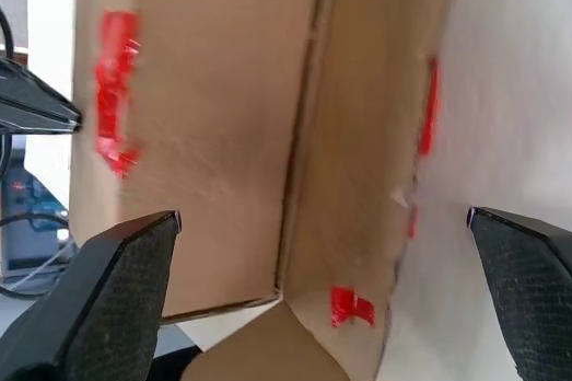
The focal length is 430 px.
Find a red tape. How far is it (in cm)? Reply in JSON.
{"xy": [113, 69], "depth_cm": 10.7}
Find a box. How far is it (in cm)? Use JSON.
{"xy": [271, 49], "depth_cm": 12.6}
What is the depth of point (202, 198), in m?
0.127
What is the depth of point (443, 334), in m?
0.114
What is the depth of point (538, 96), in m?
0.098
